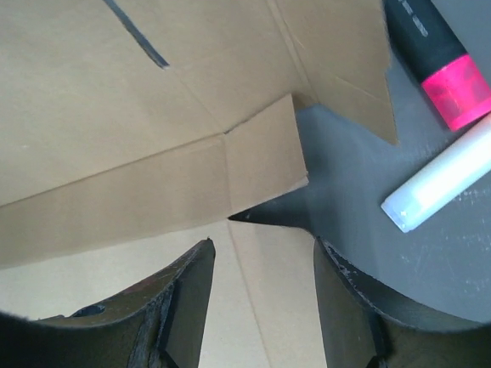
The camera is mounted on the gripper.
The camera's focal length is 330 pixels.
<question>Where's the box at (148, 113) relative to the claw, left or right?</question>
<answer>left</answer>
<question>At what distance from the camera does the box at (148, 113) appear?</question>
<answer>8.1 inches</answer>
